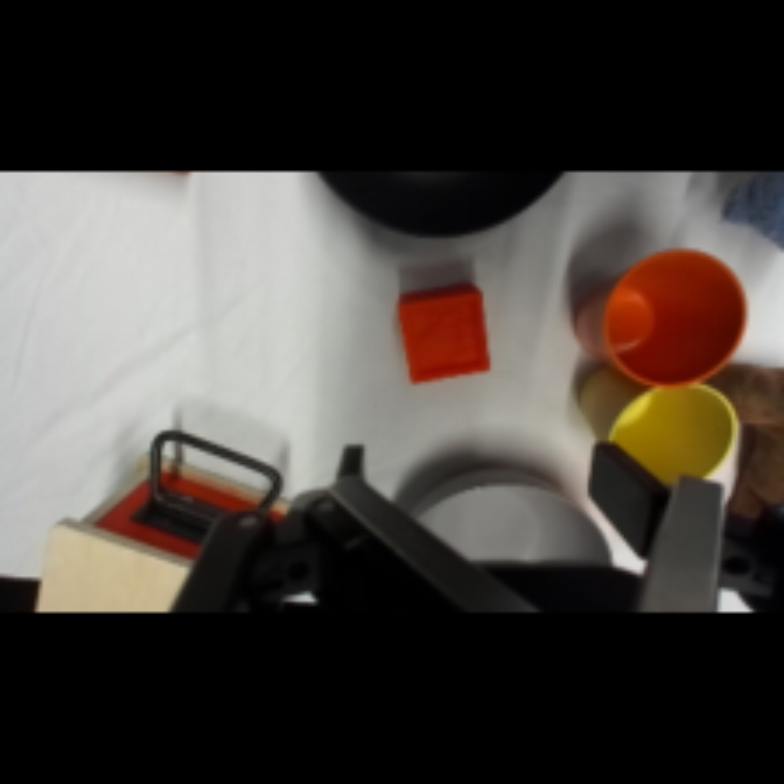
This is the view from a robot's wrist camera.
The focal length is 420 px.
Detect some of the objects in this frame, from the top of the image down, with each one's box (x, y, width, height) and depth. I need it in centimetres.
- black bowl: [322, 172, 242, 66], 29.0 cm
- orange cup: [578, 248, 171, 140], 29.8 cm
- red square block: [399, 284, 91, 101], 28.8 cm
- brown cloth: [710, 364, 74, 158], 29.2 cm
- yellow cup: [581, 368, 157, 118], 31.6 cm
- gray bowl: [413, 469, 199, 98], 38.7 cm

